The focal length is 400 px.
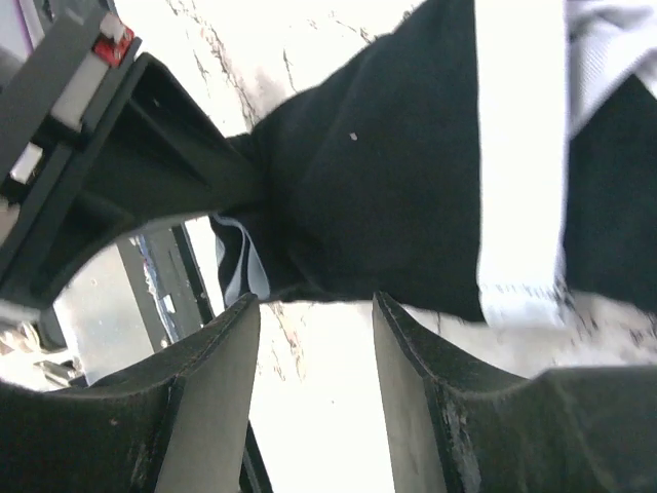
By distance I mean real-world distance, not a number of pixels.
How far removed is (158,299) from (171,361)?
0.303m

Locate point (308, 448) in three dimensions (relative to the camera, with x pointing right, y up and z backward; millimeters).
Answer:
(-15, -129, -258)

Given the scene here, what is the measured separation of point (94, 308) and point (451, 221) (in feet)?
1.773

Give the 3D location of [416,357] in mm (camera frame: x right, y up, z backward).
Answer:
(18, -23, -85)

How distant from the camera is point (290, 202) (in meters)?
0.181

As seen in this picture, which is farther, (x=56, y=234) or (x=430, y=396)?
(x=56, y=234)

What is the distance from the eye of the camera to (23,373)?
976 millimetres

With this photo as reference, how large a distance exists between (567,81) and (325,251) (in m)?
0.106

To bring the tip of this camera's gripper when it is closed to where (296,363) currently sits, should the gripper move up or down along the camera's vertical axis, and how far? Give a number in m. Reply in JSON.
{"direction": "down", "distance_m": 0.049}

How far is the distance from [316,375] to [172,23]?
0.224m

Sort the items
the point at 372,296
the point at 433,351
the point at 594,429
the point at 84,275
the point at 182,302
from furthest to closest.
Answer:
the point at 84,275 > the point at 182,302 > the point at 372,296 > the point at 433,351 > the point at 594,429

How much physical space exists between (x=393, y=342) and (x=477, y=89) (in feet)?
0.240

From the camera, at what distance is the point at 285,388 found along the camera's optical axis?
258 mm

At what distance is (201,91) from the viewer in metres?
0.235

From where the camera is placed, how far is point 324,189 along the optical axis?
0.528ft

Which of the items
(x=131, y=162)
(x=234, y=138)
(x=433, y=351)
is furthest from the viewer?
(x=234, y=138)

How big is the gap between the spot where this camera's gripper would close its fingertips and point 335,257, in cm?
2.8

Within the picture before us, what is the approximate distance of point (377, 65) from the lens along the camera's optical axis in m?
0.133

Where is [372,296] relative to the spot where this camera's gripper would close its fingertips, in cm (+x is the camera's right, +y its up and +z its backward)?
(2.3, 0.0, -2.1)

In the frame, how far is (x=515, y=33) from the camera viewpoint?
0.333ft

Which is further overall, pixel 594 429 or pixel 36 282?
pixel 36 282

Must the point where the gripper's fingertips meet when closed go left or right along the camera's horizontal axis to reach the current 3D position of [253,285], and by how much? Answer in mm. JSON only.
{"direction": "left", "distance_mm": 29}

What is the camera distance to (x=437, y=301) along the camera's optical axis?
146 mm

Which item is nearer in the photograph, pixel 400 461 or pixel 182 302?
pixel 400 461

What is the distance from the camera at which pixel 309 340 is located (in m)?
0.227

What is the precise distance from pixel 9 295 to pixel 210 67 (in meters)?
0.168

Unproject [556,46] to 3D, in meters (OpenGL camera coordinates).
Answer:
(0.054, 0.048, -0.096)
